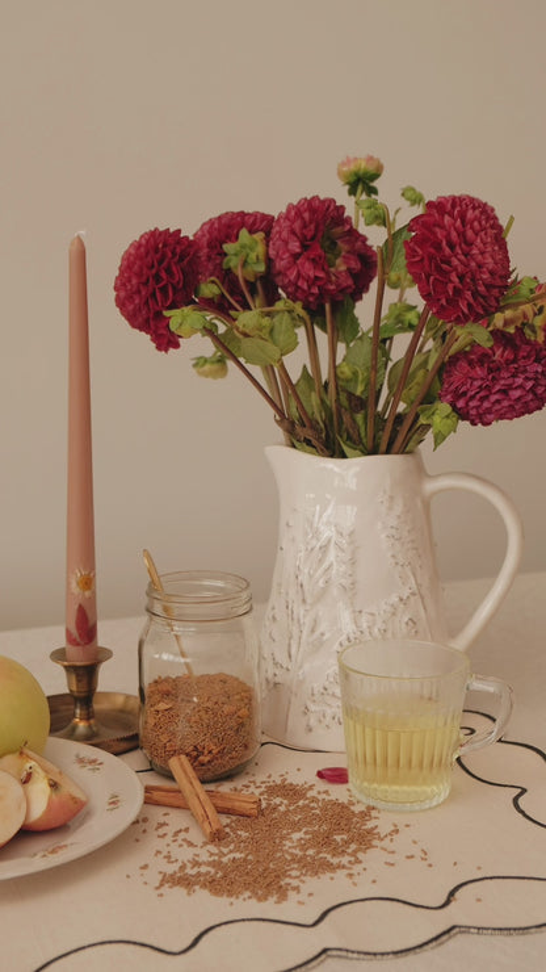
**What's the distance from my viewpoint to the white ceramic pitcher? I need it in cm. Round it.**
97

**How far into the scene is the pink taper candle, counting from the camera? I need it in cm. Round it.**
95

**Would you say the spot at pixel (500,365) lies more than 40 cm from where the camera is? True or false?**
true

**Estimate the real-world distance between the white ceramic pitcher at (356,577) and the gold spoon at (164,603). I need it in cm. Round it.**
11

